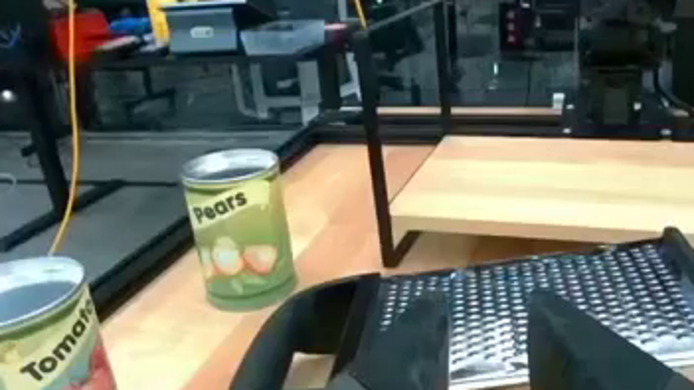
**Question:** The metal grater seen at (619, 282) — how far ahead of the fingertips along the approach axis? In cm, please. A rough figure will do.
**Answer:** around 19 cm

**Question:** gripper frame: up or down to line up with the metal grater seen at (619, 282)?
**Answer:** down

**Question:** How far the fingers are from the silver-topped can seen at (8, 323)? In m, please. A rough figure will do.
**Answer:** around 0.25 m

